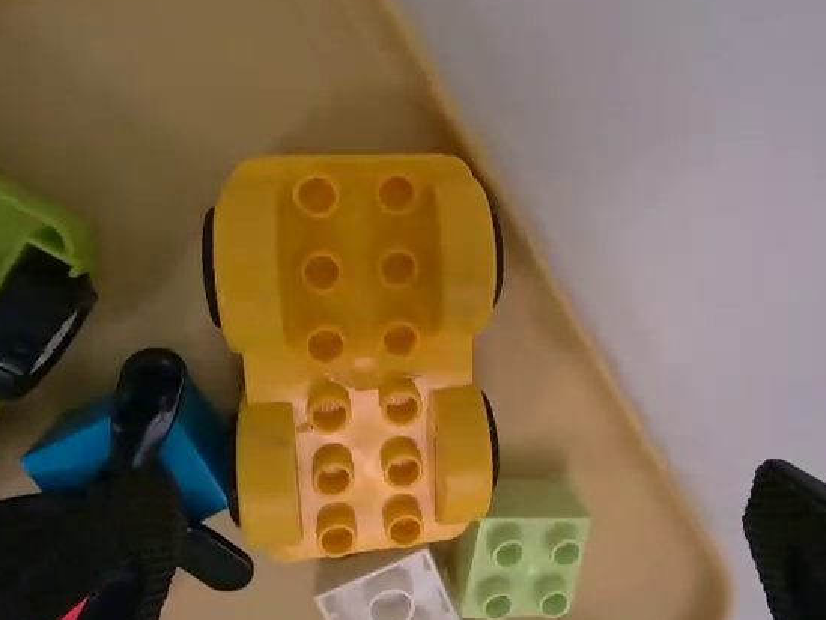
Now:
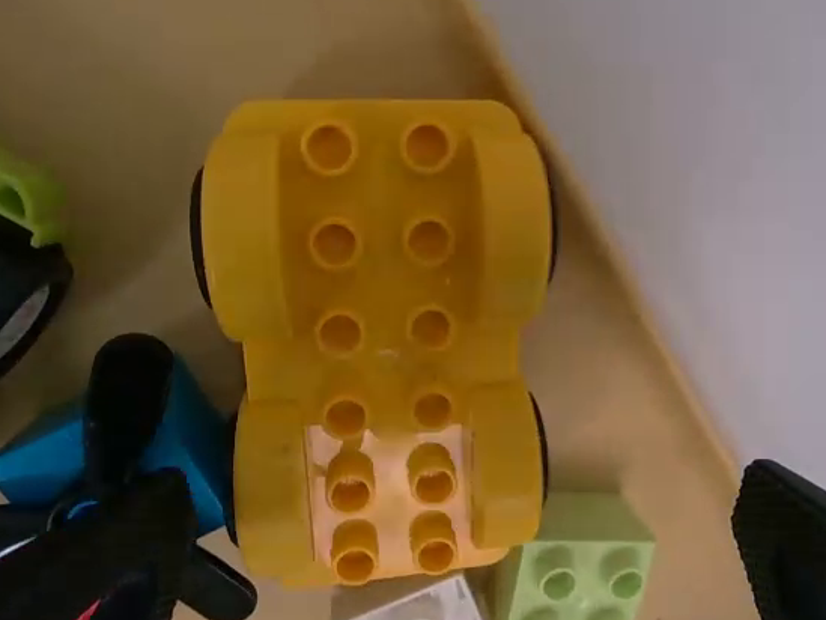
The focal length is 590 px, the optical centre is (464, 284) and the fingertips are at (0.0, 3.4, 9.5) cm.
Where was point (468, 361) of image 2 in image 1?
[431, 367]
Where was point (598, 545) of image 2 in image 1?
[541, 521]
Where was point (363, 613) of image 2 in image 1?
[343, 584]
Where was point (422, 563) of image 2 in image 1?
[393, 537]
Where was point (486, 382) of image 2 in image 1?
[446, 385]
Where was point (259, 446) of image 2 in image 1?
[257, 440]
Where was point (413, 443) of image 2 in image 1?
[386, 436]
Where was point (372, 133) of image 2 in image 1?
[351, 183]
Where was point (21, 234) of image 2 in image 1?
[61, 267]
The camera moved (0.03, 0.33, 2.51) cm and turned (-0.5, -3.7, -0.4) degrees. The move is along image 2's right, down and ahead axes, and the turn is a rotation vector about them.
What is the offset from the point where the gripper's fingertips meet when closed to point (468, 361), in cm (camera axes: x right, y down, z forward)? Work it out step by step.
Same point in image 1: (431, 367)
Lens distortion: small
Corrected for the turn = (431, 367) rotated by (0.5, 3.7, 0.4) degrees = (469, 362)
Shift in x = 469 - 468 = 1 px, too small to triangulate
Estimated depth: about 11.1 cm
Right of the camera = (x - centre x) * depth / focal length = (468 - 464) * 11.1 / 590 = 0.1 cm
Down from the camera = (y - centre y) * depth / focal length = (361 - 284) * 11.1 / 590 = 1.4 cm
Offset = (right, down, depth) - fingertips = (0.1, 1.4, 11.1) - (0.0, 3.4, 9.5) = (0.1, -2.0, 1.6) cm
Between the fingers? no
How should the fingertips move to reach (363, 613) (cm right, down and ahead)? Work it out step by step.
Same point in image 1: (343, 584)
Lens distortion: small
Corrected for the turn = (343, 584) rotated by (0.5, 3.7, 0.4) degrees = (381, 574)
Shift in y = 574 - 613 = -39 px
Pixels from centre = 574 - 284 = 290 px
Depth = (focal length * move down - pixels from centre * move ahead) / shift = (590 * 0.33 - 290 * 2.51) / (-39) = (194.7 - 727.9) / (-39) = -533.2 / (-39) = 13.7 cm
Right of the camera = (x - centre x) * depth / focal length = (363 - 464) * 13.7 / 590 = -2.3 cm
Down from the camera = (y - centre y) * depth / focal length = (613 - 284) * 13.7 / 590 = 7.6 cm
Offset = (right, down, depth) - fingertips = (-2.3, 7.6, 13.7) - (0.0, 3.4, 9.5) = (-2.3, 4.2, 4.2) cm
Between the fingers? no
